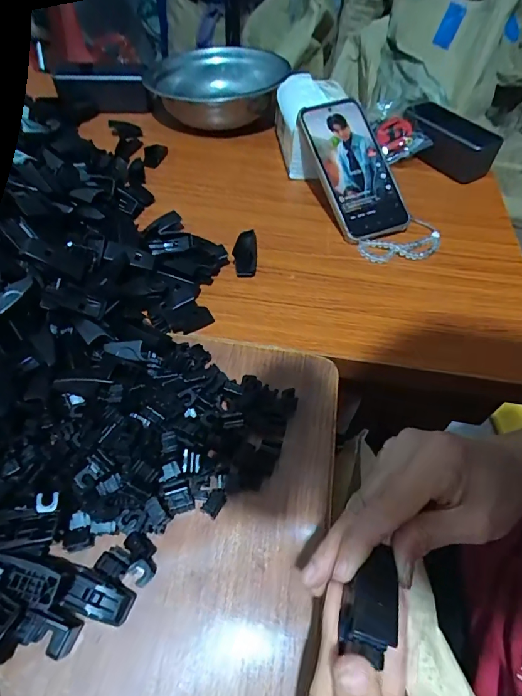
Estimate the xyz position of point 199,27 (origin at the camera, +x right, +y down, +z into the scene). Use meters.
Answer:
(-0.192, -1.005, 1.268)

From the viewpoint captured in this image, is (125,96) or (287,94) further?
(125,96)

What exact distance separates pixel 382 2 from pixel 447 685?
1501mm

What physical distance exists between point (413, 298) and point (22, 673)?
16.06 inches

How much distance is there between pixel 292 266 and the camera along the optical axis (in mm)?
426

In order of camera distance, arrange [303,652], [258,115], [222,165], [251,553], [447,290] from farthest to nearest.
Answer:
[258,115], [222,165], [447,290], [251,553], [303,652]

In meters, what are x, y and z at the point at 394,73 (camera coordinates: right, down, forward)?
(0.345, -0.712, 1.045)

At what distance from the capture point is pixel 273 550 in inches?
10.32

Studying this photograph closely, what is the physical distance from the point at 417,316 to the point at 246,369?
0.176m

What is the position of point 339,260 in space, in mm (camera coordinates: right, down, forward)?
(84, -94, 435)

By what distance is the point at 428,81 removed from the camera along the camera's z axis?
36.82 inches

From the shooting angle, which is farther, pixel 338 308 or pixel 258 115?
pixel 258 115

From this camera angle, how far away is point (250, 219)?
46.5 centimetres

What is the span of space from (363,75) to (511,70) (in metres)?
0.914

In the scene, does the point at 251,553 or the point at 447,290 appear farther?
the point at 447,290

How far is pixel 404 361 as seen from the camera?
0.359 m

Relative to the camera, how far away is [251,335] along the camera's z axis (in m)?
0.368

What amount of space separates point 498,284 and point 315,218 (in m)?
0.211

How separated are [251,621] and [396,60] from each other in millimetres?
1235

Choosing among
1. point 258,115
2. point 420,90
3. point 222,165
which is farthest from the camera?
point 420,90

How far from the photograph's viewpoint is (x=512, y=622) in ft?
0.868

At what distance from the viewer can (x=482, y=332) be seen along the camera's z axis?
0.382 m

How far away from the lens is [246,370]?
0.344 metres
